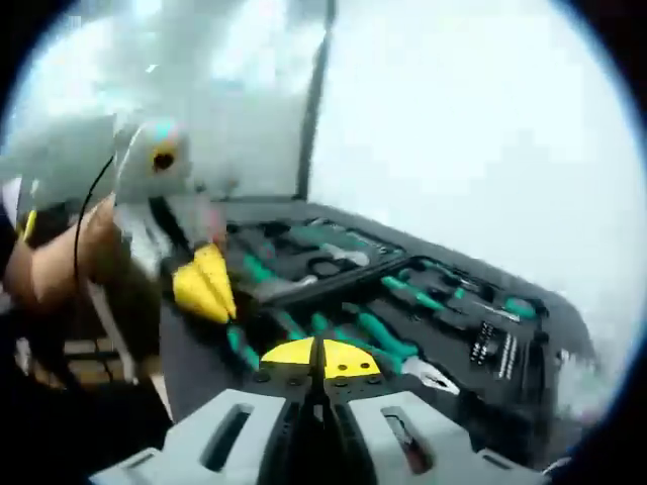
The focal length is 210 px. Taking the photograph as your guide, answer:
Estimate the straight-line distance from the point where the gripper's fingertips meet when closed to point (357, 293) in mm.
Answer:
127

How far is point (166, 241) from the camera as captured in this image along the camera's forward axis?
14.2 centimetres

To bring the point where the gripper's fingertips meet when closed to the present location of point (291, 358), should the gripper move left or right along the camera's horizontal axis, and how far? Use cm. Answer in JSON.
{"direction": "left", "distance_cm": 2.4}

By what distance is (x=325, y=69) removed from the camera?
87.2 cm

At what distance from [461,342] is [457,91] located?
689 millimetres

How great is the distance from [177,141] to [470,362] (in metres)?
0.319

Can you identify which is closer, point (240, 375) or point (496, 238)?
point (240, 375)

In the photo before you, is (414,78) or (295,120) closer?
(414,78)

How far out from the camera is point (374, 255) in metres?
0.369

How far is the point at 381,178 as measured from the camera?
743 millimetres

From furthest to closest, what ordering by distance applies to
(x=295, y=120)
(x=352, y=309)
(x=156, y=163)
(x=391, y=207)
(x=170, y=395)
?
(x=295, y=120) > (x=391, y=207) > (x=352, y=309) > (x=156, y=163) > (x=170, y=395)

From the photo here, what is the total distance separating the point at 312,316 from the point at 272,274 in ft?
0.299

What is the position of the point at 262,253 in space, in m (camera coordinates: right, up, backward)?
(-0.092, -0.017, -0.321)

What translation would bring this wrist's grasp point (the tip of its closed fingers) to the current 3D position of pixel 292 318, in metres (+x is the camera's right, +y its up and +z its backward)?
(-0.039, -0.018, -0.065)

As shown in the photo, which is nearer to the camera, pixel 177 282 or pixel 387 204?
pixel 177 282

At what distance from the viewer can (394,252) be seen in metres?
0.396

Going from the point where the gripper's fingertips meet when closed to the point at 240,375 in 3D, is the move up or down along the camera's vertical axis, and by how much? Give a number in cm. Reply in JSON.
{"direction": "down", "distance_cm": 3.8}

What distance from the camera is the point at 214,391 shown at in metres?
0.103

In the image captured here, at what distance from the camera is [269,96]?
83.7 centimetres

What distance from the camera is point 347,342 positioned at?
17.1cm

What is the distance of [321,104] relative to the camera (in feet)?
3.058

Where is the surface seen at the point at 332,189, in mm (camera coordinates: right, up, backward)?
(48, 241, -963)

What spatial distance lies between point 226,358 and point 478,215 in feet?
2.119

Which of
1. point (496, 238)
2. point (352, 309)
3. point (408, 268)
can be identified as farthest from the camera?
point (496, 238)

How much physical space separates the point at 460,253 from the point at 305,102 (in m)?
0.995

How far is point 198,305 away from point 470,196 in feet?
2.152

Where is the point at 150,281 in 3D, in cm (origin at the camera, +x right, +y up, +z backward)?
(-12.9, -3.0, -12.1)
